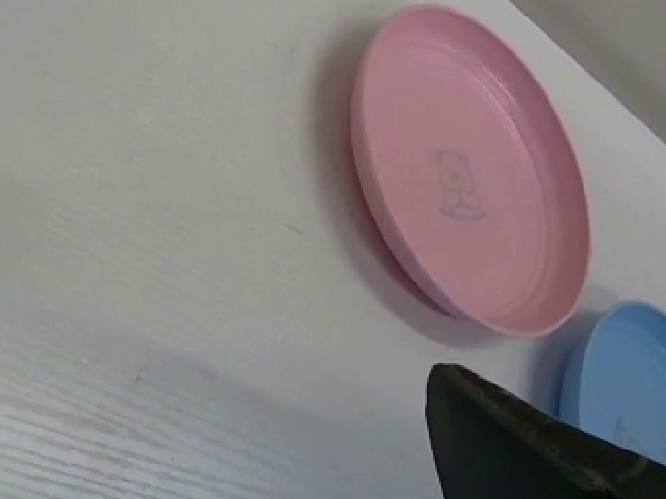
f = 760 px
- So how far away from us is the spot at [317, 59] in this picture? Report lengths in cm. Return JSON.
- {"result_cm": 41.6}
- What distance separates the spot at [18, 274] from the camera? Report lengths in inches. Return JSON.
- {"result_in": 10.5}
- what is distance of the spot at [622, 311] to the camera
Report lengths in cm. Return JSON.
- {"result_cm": 52.8}
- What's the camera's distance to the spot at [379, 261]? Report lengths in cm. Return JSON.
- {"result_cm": 40.1}
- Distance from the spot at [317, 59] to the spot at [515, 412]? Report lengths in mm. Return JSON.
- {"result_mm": 327}
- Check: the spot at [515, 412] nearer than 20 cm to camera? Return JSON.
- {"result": true}
